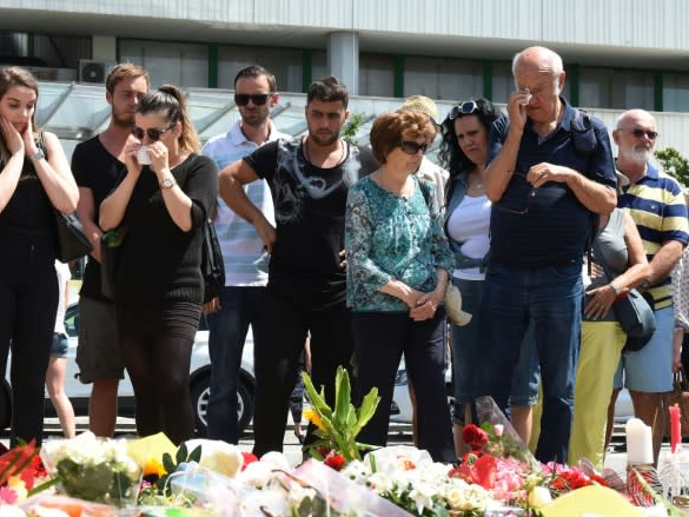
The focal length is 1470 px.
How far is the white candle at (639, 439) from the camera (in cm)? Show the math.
Endpoints: (637, 418), (640, 466)
Actual size ≈ 13.8 cm
Apparent size = √((640 − 637)² + (466 − 418)²) = 48 px
Distance = focal length × actual size ÷ apparent size = 1470 × 13.8 ÷ 48 = 422.6 cm
